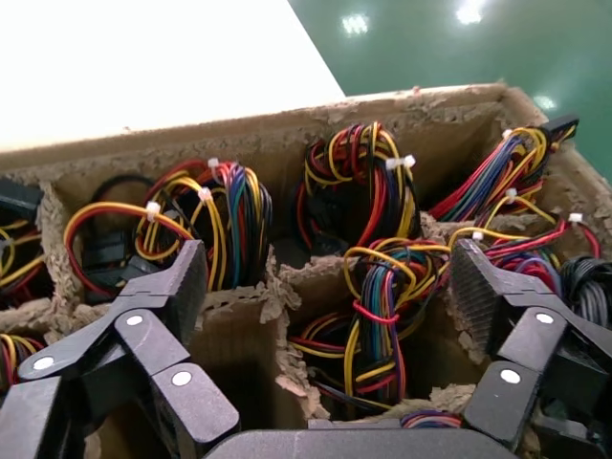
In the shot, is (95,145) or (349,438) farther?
(95,145)

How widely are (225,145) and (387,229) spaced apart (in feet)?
0.332

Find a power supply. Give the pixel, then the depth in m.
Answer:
[380, 292], 0.180 m

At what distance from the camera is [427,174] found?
304 millimetres

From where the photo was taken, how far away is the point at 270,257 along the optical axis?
206 mm

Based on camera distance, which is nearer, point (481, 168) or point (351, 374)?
point (351, 374)

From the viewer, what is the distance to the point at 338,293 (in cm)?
22.2

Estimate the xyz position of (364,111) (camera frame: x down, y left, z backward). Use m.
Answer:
(-0.072, -0.036, -0.255)

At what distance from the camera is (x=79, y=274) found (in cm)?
19.1

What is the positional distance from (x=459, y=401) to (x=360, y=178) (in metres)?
0.124

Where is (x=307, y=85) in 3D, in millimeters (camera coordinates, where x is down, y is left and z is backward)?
(-228, -2, -664)

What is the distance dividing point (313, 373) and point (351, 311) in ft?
0.178

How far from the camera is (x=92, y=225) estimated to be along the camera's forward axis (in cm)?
22.1

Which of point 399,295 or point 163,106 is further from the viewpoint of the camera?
point 163,106

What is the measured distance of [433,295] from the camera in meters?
0.214

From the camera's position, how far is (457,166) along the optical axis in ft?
1.013

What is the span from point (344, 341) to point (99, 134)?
0.170m

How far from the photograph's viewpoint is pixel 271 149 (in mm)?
247
